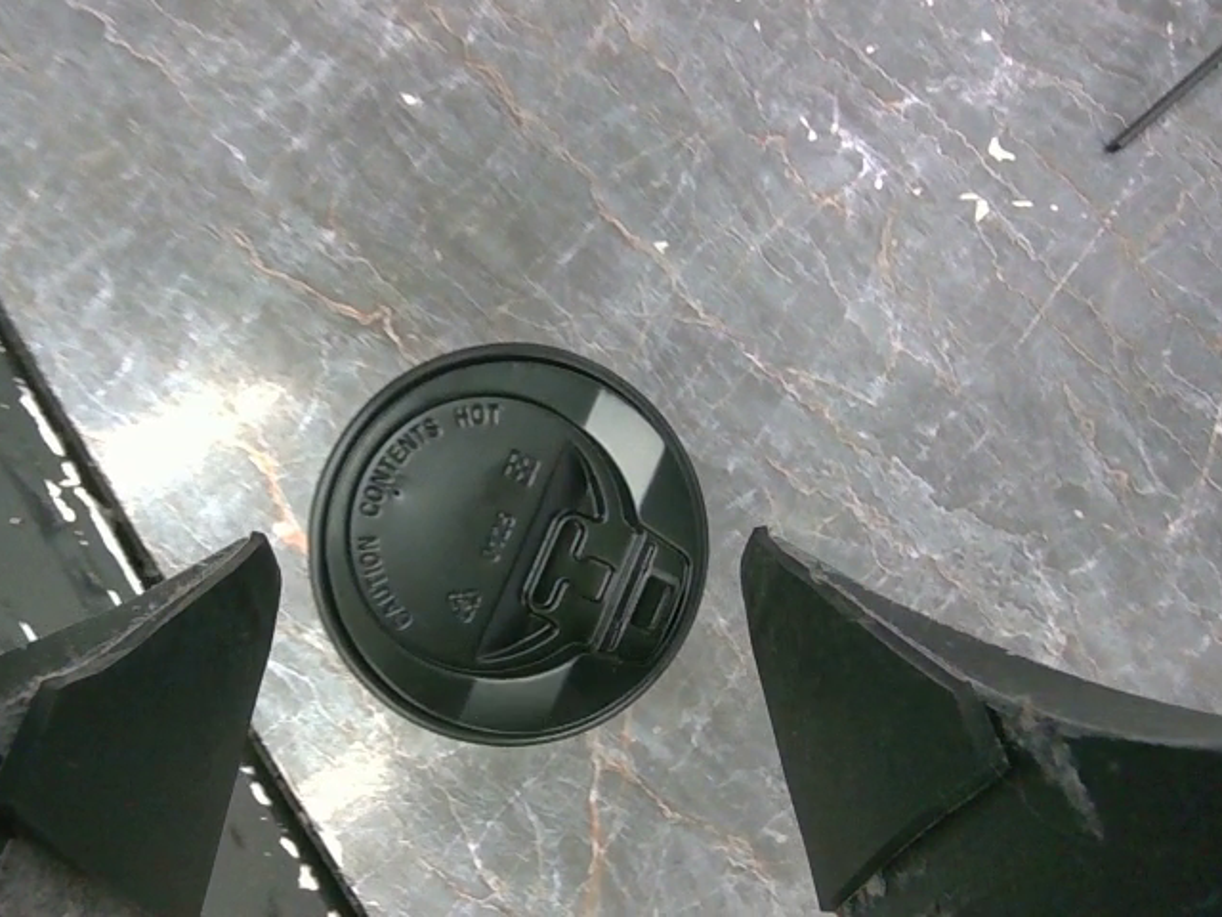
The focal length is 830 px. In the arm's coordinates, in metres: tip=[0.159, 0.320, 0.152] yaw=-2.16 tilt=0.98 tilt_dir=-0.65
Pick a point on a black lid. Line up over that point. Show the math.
Black lid: at (506, 543)
Where the gripper would land: (498, 551)
Offset right in the image ≈ 0.001 m
Offset up in the image ≈ 0.002 m
Image right, in the arm's axes = (cos(yaw), sin(yaw)) = (cos(-2.16), sin(-2.16)) = (-0.556, -0.831)
Image up, in the arm's axes = (-sin(yaw), cos(yaw)) = (0.831, -0.556)
Move = offset right × image right + offset up × image up = 0.001 × (-0.556, -0.831) + 0.002 × (0.831, -0.556) = (0.001, -0.002) m
Goal = tip + move = (0.159, 0.320) + (0.001, -0.002) = (0.160, 0.318) m
Distance to move = √(0.001² + (-0.002)²) = 0.002 m
Lined up to begin with (within 0.02 m)? 0.002 < 0.02, so yes
